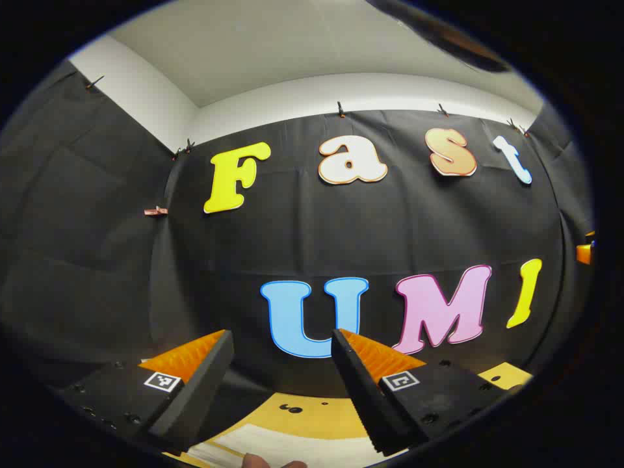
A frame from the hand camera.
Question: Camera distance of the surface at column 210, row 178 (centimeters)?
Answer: Maybe 75.3 centimeters.

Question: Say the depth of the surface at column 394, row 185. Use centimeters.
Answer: About 62.3 centimeters.

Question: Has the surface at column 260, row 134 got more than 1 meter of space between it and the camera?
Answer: No.

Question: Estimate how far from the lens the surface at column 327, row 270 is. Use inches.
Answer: It's 23.5 inches away.

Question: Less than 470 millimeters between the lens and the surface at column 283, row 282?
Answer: No.

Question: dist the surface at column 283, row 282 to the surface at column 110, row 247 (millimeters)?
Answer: Somewhere around 655 millimeters.

